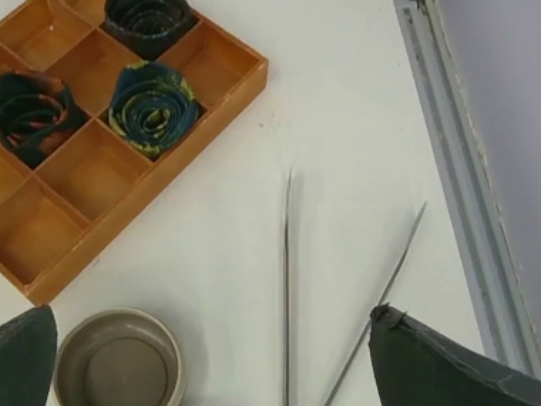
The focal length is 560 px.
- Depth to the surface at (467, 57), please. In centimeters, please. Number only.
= 69.6
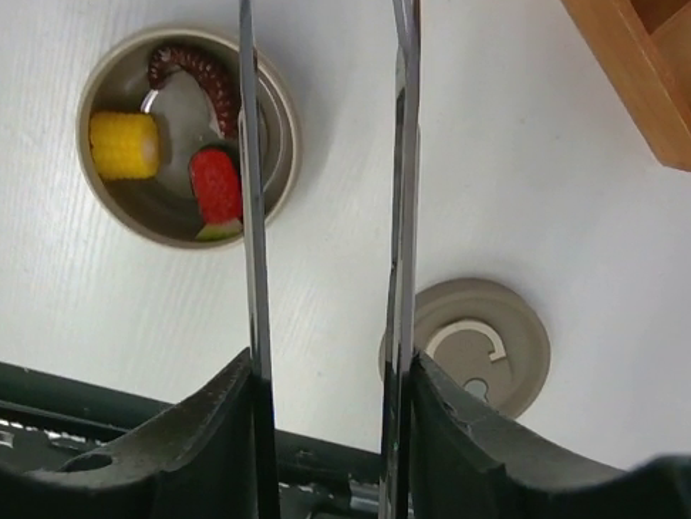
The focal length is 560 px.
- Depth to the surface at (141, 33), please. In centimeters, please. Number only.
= 27.4
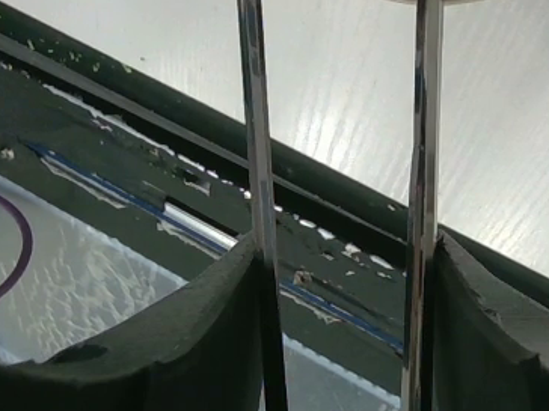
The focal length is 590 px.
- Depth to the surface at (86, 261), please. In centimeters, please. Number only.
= 49.0
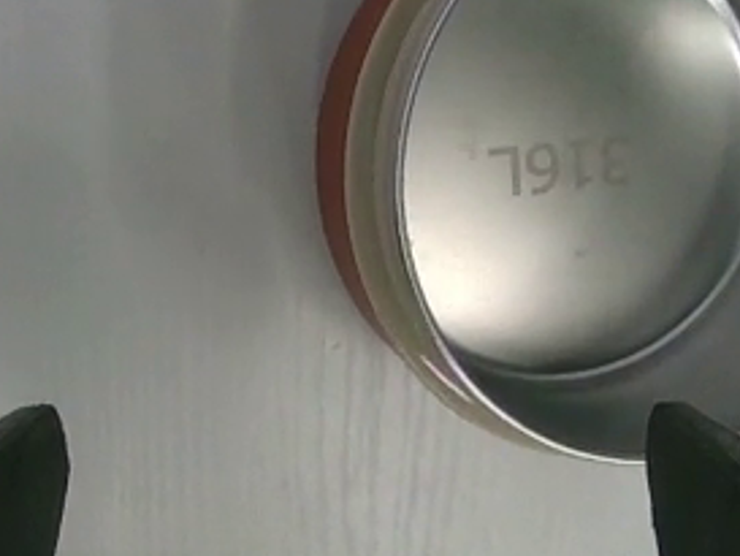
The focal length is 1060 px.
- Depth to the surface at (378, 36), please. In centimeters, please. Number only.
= 19.1
